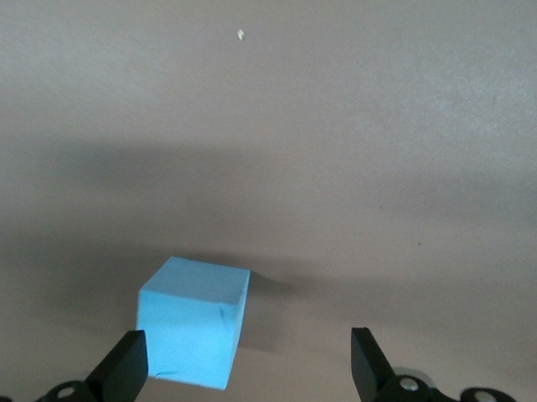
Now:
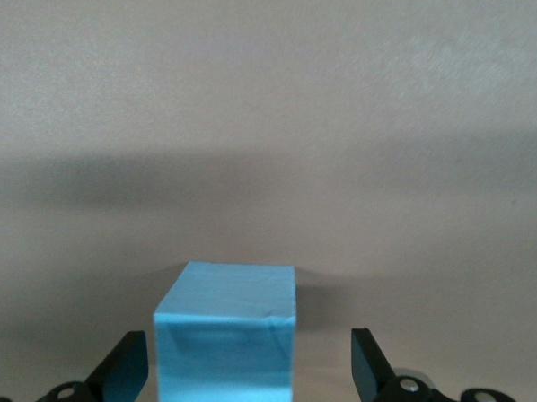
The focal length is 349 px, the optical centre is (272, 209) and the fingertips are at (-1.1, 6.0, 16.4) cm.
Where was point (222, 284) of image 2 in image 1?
[193, 274]
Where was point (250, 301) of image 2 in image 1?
[210, 289]
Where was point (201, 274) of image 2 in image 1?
[179, 267]
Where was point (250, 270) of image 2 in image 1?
[217, 267]
